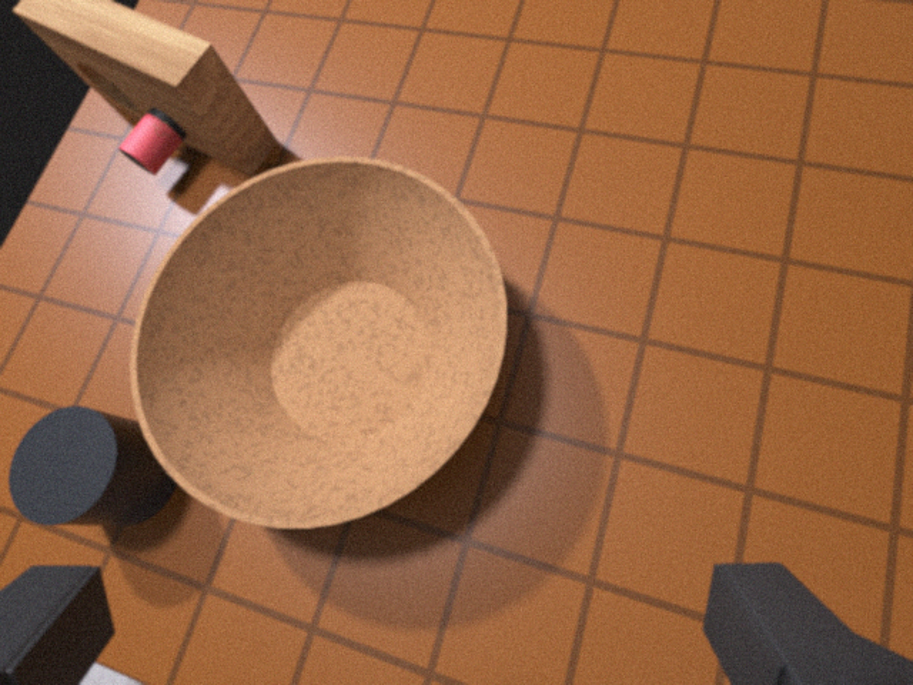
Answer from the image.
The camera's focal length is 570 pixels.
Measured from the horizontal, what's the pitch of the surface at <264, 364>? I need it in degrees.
44
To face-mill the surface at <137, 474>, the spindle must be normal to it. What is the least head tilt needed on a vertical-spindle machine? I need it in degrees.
90
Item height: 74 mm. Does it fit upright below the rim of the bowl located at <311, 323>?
No
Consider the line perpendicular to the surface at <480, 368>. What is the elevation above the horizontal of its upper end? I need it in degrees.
33
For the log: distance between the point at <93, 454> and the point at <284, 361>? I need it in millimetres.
81
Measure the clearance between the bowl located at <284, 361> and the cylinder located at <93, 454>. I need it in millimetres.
15
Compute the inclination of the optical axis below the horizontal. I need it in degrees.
70
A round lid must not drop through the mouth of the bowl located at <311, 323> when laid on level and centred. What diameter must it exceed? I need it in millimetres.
142
